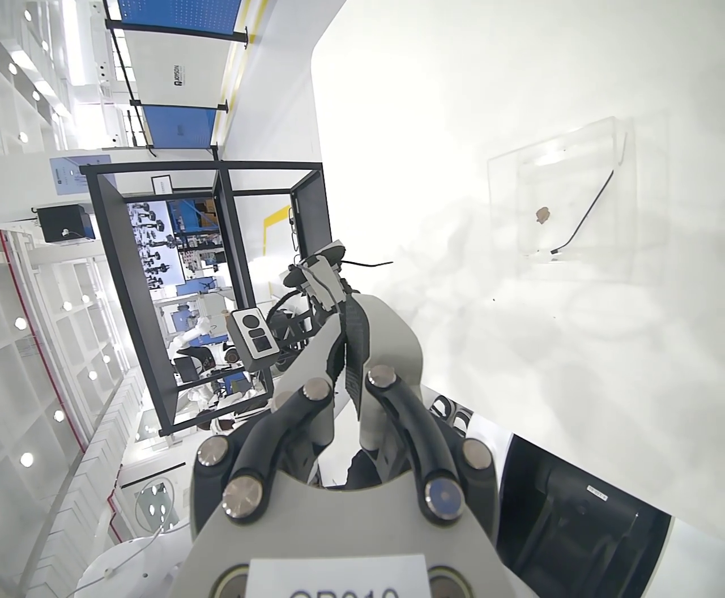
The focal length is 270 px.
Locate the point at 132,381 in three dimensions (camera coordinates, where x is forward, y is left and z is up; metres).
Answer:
(4.452, 3.796, -1.597)

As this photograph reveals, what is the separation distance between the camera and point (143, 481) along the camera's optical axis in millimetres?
3573

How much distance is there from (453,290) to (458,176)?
0.138m

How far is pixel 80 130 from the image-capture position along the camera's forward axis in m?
3.593

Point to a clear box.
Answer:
[567, 141]

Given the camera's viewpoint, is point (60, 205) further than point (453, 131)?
Yes

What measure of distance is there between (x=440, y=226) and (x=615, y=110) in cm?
19.5

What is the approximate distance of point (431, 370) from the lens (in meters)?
0.421

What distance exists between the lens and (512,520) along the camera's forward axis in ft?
1.719

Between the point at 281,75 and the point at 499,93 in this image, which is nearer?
the point at 499,93

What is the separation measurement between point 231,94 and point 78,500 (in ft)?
15.436

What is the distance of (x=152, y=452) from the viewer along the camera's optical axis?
148.58 inches

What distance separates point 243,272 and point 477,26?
848 millimetres

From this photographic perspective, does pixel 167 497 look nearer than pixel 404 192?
No

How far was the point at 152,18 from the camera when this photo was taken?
60.12 inches

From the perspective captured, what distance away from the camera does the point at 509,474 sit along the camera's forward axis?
53.5 cm

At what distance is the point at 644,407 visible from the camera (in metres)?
0.200

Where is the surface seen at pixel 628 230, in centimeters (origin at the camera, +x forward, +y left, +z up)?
(19.1, -20.6, 4.3)
